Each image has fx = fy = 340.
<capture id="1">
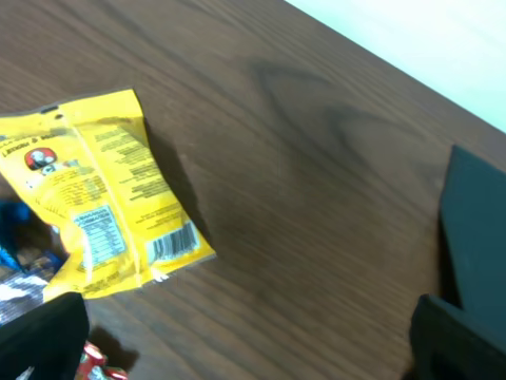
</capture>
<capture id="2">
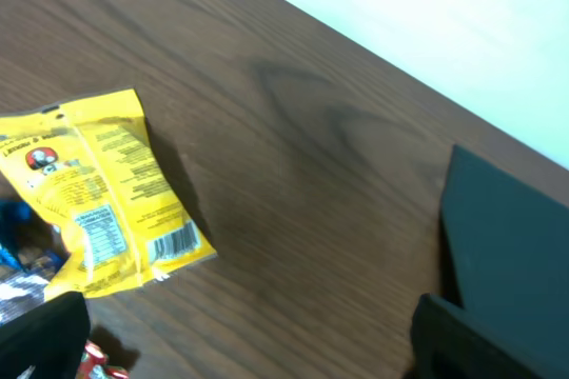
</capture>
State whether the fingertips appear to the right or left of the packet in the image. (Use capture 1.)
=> right
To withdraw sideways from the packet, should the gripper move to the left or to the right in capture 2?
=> right
